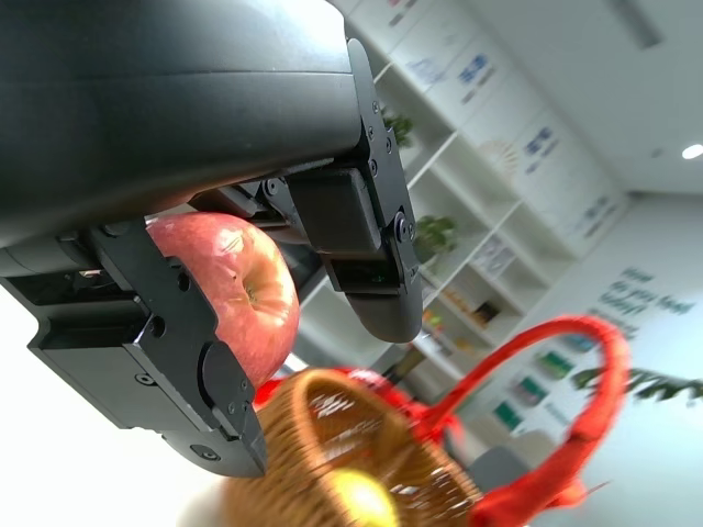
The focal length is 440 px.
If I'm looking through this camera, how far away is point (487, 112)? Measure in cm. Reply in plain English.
In camera coordinates, point (487, 112) has a depth of 342.6 cm.
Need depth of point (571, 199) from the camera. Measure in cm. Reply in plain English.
Point (571, 199) has a depth from the camera of 362.4 cm.
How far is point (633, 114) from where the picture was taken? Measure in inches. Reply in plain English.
From where the picture was taken, point (633, 114) is about 114.7 in away.
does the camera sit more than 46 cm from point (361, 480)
no
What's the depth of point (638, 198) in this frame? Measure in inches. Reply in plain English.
Point (638, 198) sits 141.7 in from the camera.
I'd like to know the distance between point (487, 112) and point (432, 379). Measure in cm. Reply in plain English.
The 3D distance between point (487, 112) and point (432, 379) comes to 210.6 cm.
